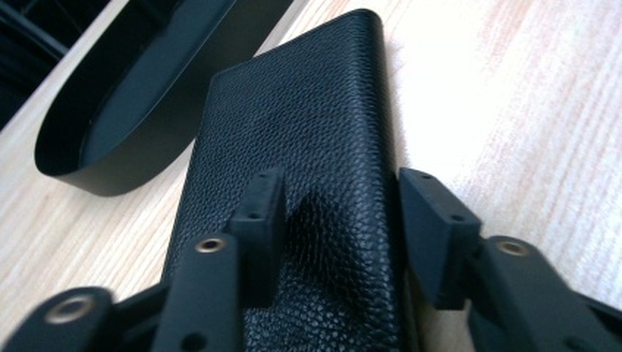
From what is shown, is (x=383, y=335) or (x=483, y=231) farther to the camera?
(x=483, y=231)

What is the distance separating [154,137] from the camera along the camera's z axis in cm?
17.6

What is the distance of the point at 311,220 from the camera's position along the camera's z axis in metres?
0.095

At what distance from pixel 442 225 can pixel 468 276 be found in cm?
1.3

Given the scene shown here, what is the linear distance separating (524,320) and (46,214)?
0.987 ft

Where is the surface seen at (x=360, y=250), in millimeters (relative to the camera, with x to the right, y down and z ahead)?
(13, 20, 84)

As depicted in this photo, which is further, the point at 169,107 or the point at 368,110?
the point at 169,107

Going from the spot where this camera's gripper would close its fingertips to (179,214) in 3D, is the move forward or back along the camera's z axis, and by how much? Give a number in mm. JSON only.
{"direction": "forward", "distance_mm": 20}

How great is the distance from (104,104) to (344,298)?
11.15 inches

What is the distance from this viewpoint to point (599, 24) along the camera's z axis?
10.9 cm

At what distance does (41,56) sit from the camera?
1481 mm

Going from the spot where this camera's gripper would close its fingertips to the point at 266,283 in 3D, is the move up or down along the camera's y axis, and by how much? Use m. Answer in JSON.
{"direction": "down", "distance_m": 0.018}

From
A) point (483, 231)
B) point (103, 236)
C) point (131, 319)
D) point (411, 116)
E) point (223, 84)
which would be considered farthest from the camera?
point (103, 236)

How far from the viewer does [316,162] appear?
0.339 feet

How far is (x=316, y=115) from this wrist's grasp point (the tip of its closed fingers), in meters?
0.031

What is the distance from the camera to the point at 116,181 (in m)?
0.187

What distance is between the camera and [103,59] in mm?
268

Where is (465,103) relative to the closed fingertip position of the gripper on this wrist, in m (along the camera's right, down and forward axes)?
(0.048, -0.035, 0.006)

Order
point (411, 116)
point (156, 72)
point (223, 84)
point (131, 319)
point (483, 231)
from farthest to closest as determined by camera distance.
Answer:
point (156, 72) → point (223, 84) → point (411, 116) → point (483, 231) → point (131, 319)

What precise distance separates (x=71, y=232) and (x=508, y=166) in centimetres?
25.2

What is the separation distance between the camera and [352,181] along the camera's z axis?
0.309ft

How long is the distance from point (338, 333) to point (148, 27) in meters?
0.309

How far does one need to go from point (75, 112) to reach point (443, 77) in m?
0.278

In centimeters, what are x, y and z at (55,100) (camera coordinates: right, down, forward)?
(-20.0, -5.9, 24.7)

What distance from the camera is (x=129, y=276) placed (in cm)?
16.4

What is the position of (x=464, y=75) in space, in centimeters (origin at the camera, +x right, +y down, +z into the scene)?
(6.0, -4.0, 12.5)

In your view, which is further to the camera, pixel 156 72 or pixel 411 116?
pixel 156 72
